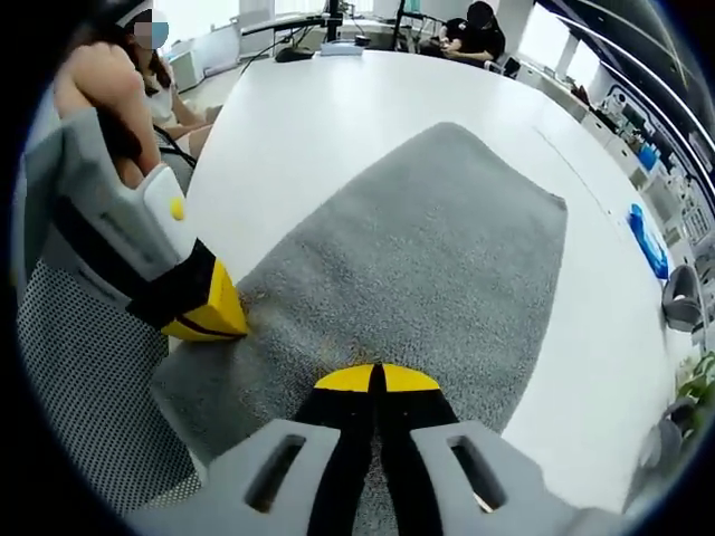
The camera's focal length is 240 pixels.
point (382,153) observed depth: 8 in
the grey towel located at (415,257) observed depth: 6 in
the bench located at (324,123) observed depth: 9 in
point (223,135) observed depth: 9 in
